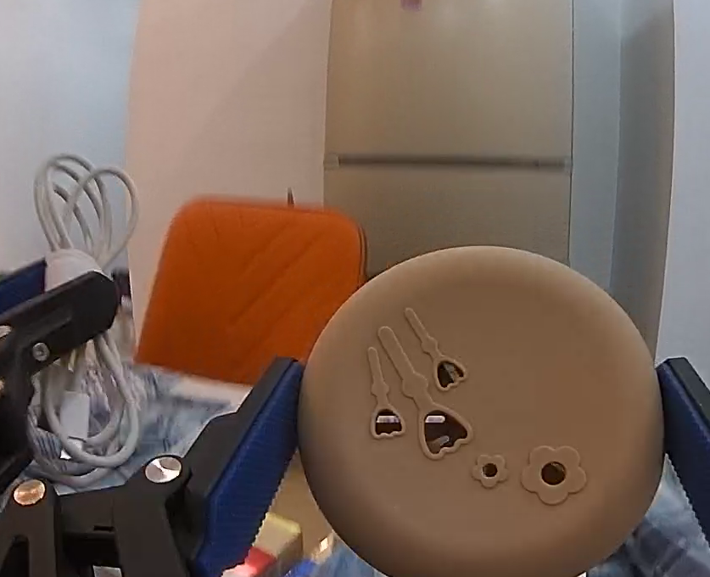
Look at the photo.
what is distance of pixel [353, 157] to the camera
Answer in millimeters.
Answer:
The depth is 1052 millimeters.
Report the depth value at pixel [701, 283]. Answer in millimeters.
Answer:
Pixel [701, 283] sits about 1010 millimeters away.
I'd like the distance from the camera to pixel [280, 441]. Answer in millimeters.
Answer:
It's about 106 millimeters away.
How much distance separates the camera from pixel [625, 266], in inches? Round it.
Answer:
Approximately 52 inches.
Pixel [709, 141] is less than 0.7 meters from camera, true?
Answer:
nope
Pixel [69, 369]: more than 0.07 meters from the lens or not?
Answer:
yep
